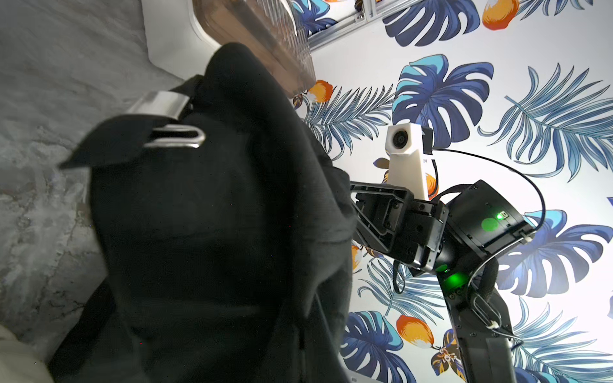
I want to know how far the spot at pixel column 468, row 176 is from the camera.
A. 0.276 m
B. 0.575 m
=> B
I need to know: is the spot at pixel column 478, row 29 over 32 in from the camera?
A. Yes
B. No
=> B
